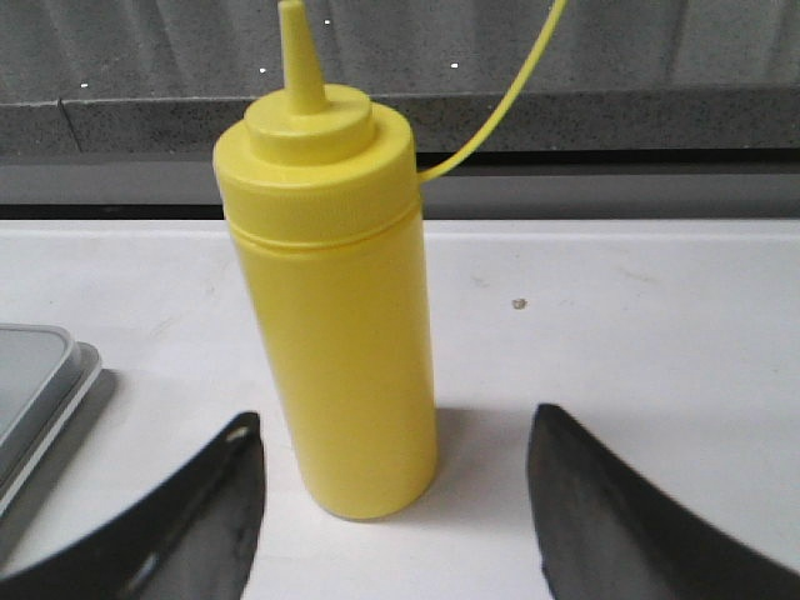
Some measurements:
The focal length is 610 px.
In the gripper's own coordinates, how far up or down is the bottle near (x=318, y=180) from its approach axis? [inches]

up by 1.6 inches

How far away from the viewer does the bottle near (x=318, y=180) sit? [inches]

around 6.5 inches

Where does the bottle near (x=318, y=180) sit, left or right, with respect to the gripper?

left

